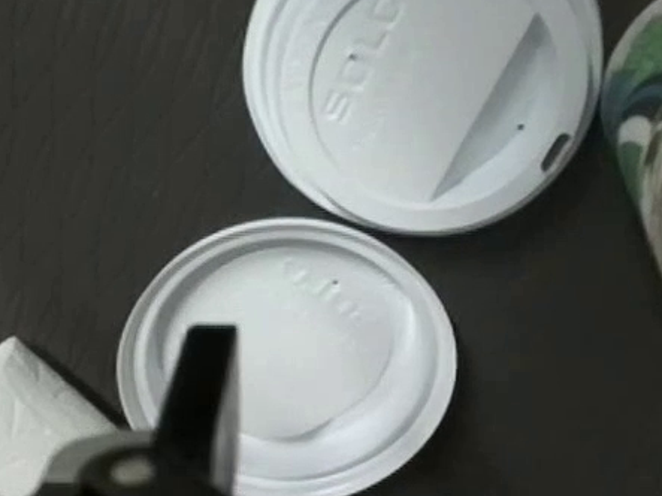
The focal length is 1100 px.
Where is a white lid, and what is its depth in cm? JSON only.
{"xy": [347, 344], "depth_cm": 31.4}
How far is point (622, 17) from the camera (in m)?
0.28
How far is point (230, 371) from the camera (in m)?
0.14
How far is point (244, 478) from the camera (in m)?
0.33
